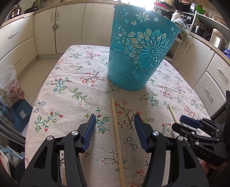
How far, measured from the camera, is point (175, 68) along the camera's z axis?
85.6cm

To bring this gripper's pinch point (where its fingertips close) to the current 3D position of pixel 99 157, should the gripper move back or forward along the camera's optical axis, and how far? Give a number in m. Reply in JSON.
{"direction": "back", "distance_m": 0.037}

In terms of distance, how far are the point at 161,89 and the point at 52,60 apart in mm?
1262

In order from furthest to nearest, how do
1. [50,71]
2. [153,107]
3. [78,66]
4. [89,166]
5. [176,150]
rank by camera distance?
[50,71] > [78,66] > [153,107] > [89,166] > [176,150]

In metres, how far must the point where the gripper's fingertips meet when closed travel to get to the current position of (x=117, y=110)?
0.024

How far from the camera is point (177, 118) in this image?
165 mm

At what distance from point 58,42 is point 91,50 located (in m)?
0.957

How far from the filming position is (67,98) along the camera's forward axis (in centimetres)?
14.4

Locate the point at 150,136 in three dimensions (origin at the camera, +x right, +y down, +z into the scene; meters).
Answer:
(0.036, 0.042, 0.074)

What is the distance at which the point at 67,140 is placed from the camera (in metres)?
0.063

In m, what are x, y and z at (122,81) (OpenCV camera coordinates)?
(0.017, -0.023, 0.177)

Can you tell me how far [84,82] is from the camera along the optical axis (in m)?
0.181

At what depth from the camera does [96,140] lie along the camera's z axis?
0.109 m

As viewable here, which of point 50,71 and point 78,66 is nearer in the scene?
point 78,66

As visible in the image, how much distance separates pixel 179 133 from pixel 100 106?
15.5 cm

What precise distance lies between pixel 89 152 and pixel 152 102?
15.7 centimetres

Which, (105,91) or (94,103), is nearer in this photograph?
(94,103)

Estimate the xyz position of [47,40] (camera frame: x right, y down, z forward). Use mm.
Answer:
(-874, -694, 742)

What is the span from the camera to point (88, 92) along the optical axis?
6.45 inches

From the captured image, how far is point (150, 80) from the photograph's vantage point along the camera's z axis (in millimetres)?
239

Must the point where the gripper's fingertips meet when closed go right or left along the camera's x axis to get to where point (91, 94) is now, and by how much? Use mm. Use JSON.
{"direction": "left", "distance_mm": 44}

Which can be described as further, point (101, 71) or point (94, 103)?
point (101, 71)

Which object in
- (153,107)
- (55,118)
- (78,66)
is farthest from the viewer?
(78,66)

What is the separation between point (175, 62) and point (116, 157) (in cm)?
114.7

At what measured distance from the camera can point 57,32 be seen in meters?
0.716

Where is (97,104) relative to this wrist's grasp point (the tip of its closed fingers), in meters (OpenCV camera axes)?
(-0.029, -0.016, 0.021)

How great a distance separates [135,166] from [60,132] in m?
0.118
